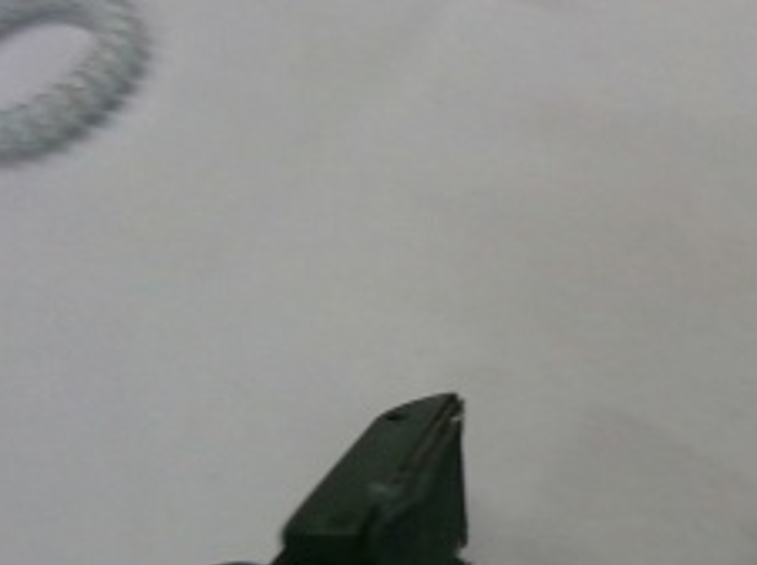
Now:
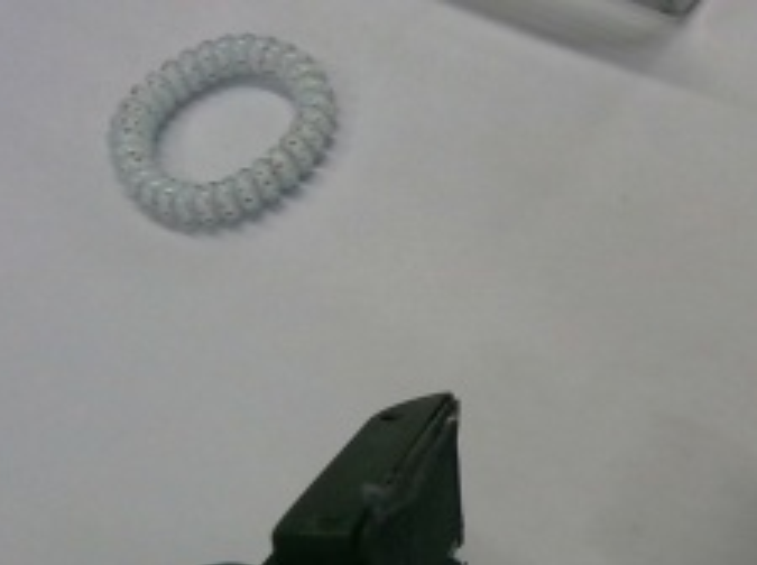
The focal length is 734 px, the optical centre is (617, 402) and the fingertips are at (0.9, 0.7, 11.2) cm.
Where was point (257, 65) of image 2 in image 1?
[63, 1]
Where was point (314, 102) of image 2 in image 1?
[117, 28]
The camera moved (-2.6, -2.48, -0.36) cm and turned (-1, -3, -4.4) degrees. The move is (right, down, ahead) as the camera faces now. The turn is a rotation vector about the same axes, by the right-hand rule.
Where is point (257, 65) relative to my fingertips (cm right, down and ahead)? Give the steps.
Match in image 1: (63, 1)
Lens distortion: small
With the camera's turn undone = (63, 1) rotated by (1, 3, 4.4) degrees = (147, -40)
Parallax in x = 147 - 257 = -110 px
Pixels from centre = 147 - 617 = -470 px
Depth = (focal length * move right - pixels from centre * move ahead) / parallax = (734 * (-2.6) - (-470) * (-0.36)) / (-110) = (-1908.4 - 169.2) / (-110) = -2077.6 / (-110) = 18.9 cm
Right of the camera ~ -9.4 cm
Down from the camera ~ -8.8 cm
From the fingertips = (right, down, depth) - fingertips = (-9.4, -8.8, 18.9) - (0.9, 0.7, 11.2) = (-10.3, -9.5, 7.7) cm
Would closing now pinch that exact spot? no
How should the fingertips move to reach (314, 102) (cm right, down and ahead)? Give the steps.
Match in image 1: (117, 28)
Lens distortion: small
With the camera's turn undone = (117, 28) rotated by (1, 3, 4.4) degrees = (197, -11)
Parallax in x = 197 - 314 = -117 px
Pixels from centre = 197 - 617 = -420 px
Depth = (focal length * move right - pixels from centre * move ahead) / parallax = (734 * (-2.6) - (-420) * (-0.36)) / (-117) = (-1908.4 - 151.2) / (-117) = -2059.6 / (-117) = 17.6 cm
Right of the camera = (x - centre x) * depth / focal length = (314 - 617) * 17.6 / 734 = -7.3 cm
Down from the camera = (y - centre y) * depth / focal length = (102 - 402) * 17.6 / 734 = -7.2 cm
From the fingertips = (right, down, depth) - fingertips = (-7.3, -7.2, 17.6) - (0.9, 0.7, 11.2) = (-8.2, -7.9, 6.4) cm
Would closing now pinch that exact spot? no
